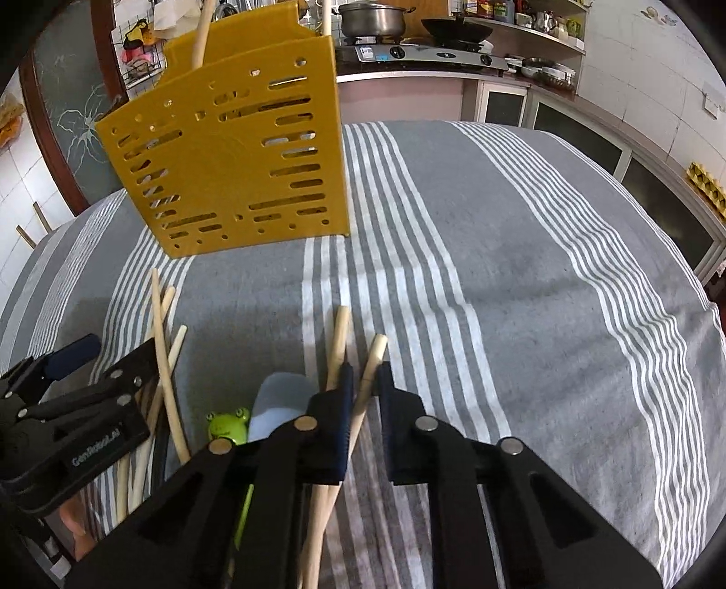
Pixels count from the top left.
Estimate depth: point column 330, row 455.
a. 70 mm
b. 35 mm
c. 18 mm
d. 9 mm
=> a
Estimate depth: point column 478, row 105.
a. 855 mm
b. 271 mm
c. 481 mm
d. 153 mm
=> a
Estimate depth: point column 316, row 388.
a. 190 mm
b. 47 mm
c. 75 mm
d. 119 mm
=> d
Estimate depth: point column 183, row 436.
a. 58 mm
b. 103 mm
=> b
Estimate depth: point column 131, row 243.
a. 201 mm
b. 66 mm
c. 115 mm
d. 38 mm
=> a
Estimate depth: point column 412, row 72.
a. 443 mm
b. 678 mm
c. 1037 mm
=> b
